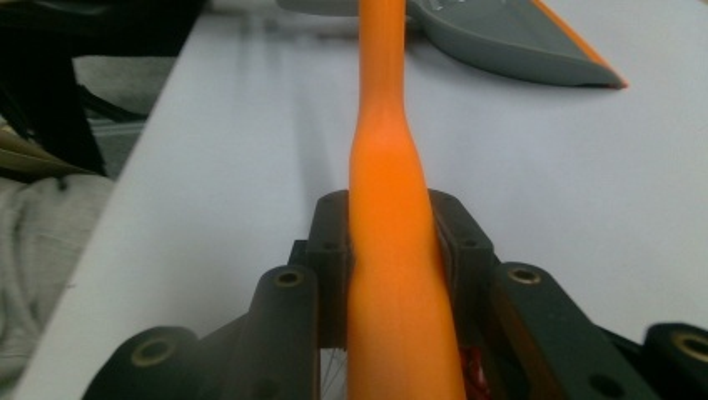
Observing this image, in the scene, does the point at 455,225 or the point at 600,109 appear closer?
the point at 455,225

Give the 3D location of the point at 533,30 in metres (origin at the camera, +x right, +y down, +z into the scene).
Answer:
(0.158, -0.149, 0.314)

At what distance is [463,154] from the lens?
21.1 centimetres

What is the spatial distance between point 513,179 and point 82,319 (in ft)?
0.692

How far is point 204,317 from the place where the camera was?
0.144 metres

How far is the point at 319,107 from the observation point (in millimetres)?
241

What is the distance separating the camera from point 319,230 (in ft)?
0.285

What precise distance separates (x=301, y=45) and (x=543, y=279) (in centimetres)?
28.1

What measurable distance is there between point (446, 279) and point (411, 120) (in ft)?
0.549

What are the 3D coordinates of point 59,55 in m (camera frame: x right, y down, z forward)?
(-0.289, -0.143, 0.354)

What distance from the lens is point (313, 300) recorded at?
0.211ft

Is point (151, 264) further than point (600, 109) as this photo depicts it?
No

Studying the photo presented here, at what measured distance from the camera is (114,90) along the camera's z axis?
133.4 centimetres

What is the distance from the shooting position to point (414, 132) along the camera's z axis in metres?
0.224

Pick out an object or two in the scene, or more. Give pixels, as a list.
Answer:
- brush handle (388, 167)

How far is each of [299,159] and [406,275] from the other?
141mm

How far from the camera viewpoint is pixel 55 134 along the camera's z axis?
1.304 ft

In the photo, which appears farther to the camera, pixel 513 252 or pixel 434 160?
pixel 434 160
